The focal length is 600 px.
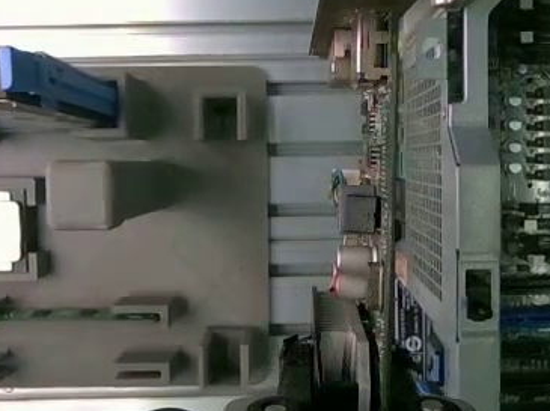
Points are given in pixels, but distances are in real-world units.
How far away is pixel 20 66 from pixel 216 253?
18.9cm

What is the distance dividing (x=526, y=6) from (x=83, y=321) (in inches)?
12.97

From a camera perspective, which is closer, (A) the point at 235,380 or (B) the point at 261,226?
(A) the point at 235,380

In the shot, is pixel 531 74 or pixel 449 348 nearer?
pixel 449 348

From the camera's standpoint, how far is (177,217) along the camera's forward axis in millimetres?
390

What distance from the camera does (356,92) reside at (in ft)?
1.257

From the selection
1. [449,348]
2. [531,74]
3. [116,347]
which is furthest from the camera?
[116,347]

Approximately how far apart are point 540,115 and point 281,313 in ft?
0.687

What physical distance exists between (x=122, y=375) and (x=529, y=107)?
0.305 meters

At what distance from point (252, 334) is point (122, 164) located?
0.167m

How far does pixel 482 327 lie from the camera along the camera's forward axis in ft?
0.727

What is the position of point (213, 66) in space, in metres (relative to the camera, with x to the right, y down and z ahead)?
(-0.039, -0.089, 0.382)

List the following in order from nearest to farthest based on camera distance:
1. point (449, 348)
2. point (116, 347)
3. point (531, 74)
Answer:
point (449, 348)
point (531, 74)
point (116, 347)

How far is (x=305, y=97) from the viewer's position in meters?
0.386

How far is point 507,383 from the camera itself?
1.224 feet

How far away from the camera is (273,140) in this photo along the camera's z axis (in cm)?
39.0

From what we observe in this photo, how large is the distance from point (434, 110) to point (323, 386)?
0.532 ft

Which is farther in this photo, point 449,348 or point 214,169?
point 214,169

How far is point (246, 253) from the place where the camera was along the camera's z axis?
1.279 feet

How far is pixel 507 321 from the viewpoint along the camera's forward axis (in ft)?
1.208

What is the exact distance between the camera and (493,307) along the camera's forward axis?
0.221 m

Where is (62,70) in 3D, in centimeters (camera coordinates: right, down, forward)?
(-9.6, -6.1, 27.2)

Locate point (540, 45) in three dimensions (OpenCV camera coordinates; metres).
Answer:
(0.164, -0.099, 0.352)
